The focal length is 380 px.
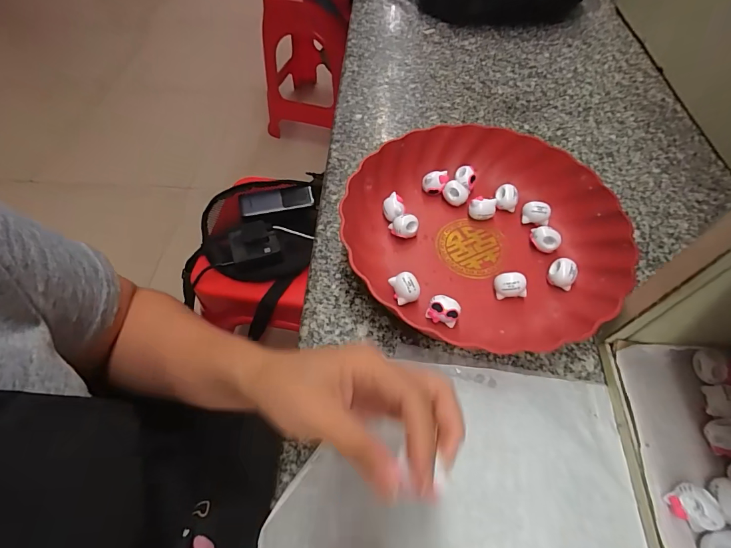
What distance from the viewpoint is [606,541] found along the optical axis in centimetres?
24.3

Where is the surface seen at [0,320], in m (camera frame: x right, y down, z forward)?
(-0.181, 0.023, 0.191)

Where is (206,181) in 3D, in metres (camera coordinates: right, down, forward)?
(-0.892, -0.522, 2.162)

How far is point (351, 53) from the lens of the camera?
0.575 meters

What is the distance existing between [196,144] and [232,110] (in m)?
0.282

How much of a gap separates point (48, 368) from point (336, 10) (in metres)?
1.371

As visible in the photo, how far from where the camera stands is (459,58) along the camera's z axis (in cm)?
56.2

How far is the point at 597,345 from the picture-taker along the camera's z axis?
313 millimetres

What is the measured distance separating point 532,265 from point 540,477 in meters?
0.180

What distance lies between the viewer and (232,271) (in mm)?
662

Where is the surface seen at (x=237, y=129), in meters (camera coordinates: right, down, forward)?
(-0.664, -0.750, 1.995)

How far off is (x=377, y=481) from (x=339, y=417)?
0.110 ft

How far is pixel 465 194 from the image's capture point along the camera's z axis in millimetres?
390

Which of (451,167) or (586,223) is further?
(451,167)

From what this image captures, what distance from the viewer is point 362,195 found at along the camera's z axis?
37.3 cm

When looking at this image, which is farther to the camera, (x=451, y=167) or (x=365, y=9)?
(x=365, y=9)

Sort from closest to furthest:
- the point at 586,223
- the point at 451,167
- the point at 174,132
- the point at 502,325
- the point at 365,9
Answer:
1. the point at 502,325
2. the point at 586,223
3. the point at 451,167
4. the point at 365,9
5. the point at 174,132

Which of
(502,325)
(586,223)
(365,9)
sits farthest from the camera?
(365,9)

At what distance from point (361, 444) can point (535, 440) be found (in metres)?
0.155

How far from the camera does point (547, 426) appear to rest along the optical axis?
277mm

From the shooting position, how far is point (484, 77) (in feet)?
1.762

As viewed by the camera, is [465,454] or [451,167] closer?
[465,454]

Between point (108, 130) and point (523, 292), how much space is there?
2.464 meters
